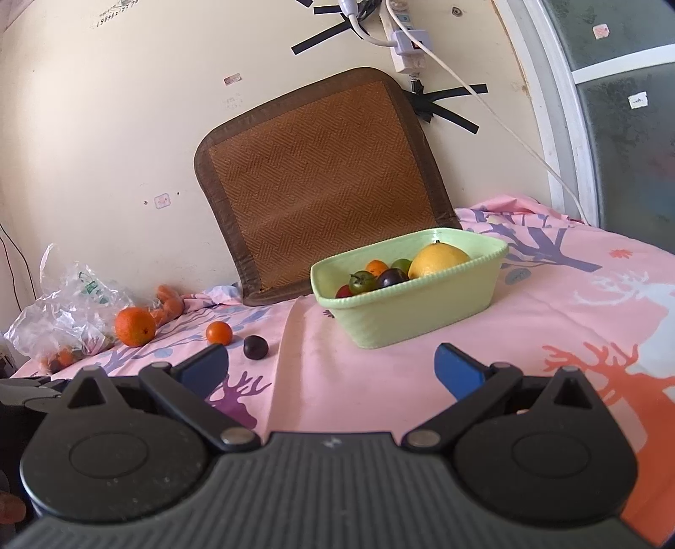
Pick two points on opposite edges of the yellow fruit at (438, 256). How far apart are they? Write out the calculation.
Real size ≈ 4.7 cm
Opposite edges: (410, 266), (460, 249)
Size in pixels = √((460 - 410)² + (266 - 249)²) = 53 px
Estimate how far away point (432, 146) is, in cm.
50.6
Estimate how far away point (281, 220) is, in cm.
52.6
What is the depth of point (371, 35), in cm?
45.1
